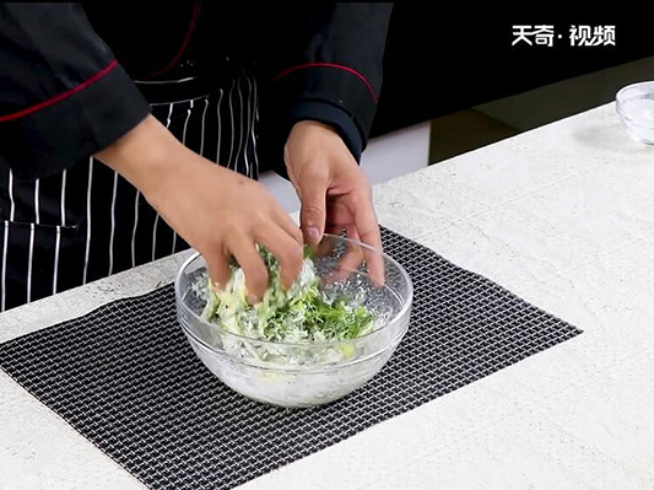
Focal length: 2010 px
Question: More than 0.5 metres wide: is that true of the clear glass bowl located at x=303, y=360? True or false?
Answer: false

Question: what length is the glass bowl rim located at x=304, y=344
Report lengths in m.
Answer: 0.22 metres

